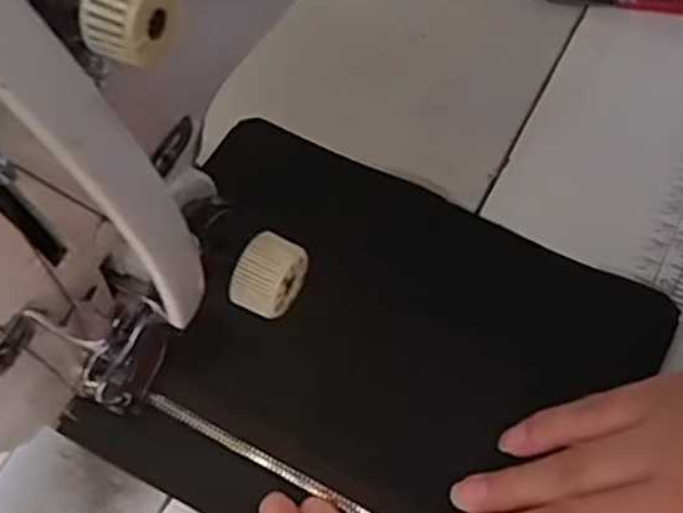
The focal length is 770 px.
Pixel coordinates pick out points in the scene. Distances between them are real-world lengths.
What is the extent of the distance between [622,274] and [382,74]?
0.488ft

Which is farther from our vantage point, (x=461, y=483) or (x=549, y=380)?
(x=549, y=380)

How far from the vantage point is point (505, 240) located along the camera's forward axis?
1.091 feet

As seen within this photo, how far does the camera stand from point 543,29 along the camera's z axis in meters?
0.388

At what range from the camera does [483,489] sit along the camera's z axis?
27.6cm

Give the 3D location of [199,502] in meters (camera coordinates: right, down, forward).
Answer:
(-0.053, 0.093, 0.289)

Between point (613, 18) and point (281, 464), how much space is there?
270 millimetres

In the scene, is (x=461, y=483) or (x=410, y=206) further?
(x=410, y=206)

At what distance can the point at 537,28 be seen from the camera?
389mm

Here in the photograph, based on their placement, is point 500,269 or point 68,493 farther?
point 500,269

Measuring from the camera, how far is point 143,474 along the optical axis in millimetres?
294

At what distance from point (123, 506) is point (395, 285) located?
14.4 centimetres

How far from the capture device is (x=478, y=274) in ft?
1.103

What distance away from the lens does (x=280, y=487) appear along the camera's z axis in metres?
0.289

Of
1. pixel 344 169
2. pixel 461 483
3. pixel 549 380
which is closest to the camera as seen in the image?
pixel 461 483

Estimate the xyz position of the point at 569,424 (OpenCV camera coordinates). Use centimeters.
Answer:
(8.0, 5.9, 26.3)

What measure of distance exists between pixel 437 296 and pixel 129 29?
0.791 ft

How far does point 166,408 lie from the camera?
0.305m

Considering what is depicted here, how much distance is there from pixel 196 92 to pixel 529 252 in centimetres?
19.1

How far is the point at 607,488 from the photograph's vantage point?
0.801 ft

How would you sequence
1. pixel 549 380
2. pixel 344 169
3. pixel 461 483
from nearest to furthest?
pixel 461 483
pixel 549 380
pixel 344 169

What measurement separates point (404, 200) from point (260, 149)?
0.239 feet

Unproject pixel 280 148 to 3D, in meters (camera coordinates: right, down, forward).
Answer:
(-0.028, -0.050, 0.362)
